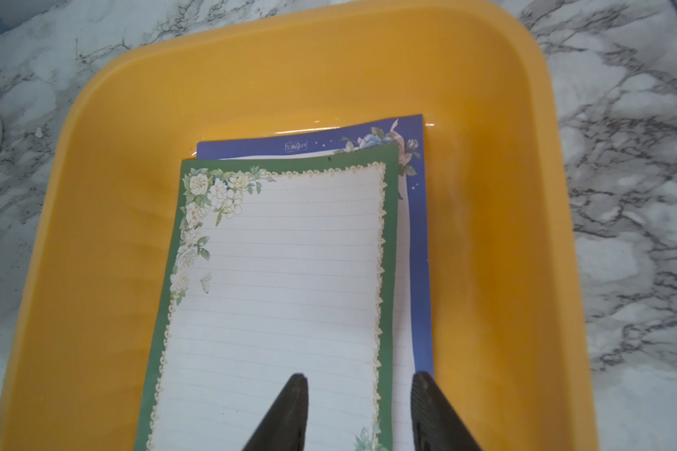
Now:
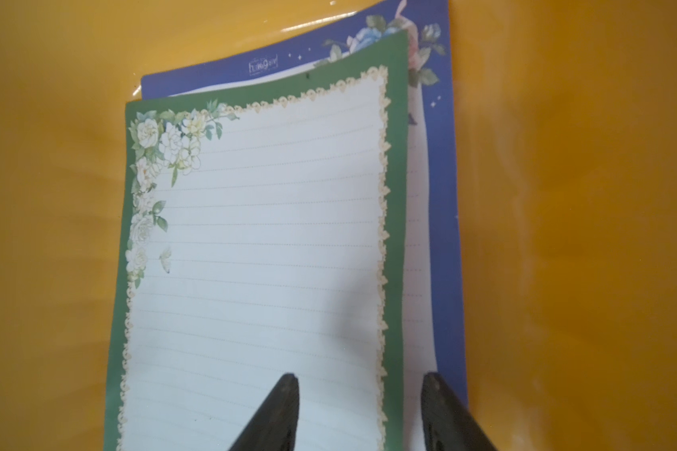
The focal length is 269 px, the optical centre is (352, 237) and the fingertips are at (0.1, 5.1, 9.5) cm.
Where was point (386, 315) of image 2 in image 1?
[381, 324]
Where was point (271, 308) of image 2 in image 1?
[291, 320]
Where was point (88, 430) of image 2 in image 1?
[123, 426]
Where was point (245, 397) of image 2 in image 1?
[265, 391]
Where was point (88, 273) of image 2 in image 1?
[137, 291]
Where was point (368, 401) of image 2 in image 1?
[366, 387]
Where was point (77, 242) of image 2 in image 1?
[136, 266]
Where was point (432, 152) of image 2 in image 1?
[412, 218]
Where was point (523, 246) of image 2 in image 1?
[467, 279]
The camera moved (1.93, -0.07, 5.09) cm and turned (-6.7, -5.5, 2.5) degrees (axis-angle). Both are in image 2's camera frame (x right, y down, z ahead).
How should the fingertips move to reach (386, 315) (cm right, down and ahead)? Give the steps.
Same point in image 1: (381, 324)
Lens distortion: small, but non-square pixels can throw off triangulation
Depth by eye ≈ 10.6 cm
Right of the camera ≈ 1.4 cm
Down from the camera ≈ 2.9 cm
From the fingertips = (right, down, depth) − fingertips = (1.4, 2.9, 10.6) − (0.1, 5.1, 9.5) = (1.3, -2.2, 1.1) cm
Between the fingers? no
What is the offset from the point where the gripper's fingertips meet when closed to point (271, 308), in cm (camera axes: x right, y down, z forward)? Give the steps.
Same point in image 1: (291, 320)
Lens distortion: small
Without the rotation = (291, 320) rotated by (6.7, 5.5, -2.5) degrees = (322, 287)
Parallax in x = 322 − 271 = 51 px
Pixels from centre = 322 − 352 = -30 px
Depth = (focal length × move right − pixels from centre × move ahead) / parallax = (269 × 1.93 − (-30) × 5.09) / 51 = (519.17 − (-152.7)) / 51 = 671.87 / 51 = 13.2 cm
Right of the camera ≈ -4.0 cm
Down from the camera ≈ 3.2 cm
From the fingertips = (right, down, depth) − fingertips = (-4.0, 3.2, 13.2) − (0.1, 5.1, 9.5) = (-4.1, -1.9, 3.7) cm
Between the fingers? no
